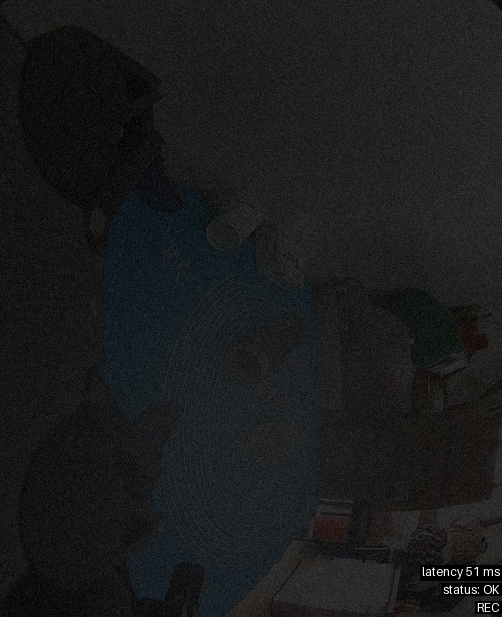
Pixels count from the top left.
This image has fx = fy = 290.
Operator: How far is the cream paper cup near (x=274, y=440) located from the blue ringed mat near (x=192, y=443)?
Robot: 146 millimetres
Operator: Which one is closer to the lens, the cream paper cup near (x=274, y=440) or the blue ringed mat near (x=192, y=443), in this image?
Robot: the blue ringed mat
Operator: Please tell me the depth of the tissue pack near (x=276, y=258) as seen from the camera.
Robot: 482 millimetres
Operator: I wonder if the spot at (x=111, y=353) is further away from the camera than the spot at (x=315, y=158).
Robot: no
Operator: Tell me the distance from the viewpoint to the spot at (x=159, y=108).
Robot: 236 millimetres
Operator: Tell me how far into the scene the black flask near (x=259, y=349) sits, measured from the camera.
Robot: 360 millimetres
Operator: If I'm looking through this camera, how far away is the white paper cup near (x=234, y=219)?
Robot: 359 millimetres
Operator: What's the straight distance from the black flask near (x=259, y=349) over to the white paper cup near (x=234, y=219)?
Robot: 169 millimetres
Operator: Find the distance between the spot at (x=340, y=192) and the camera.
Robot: 399 millimetres
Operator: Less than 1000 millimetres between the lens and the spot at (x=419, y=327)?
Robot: yes
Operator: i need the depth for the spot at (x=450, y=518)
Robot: 1638 millimetres
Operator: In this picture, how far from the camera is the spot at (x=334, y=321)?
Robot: 785 millimetres
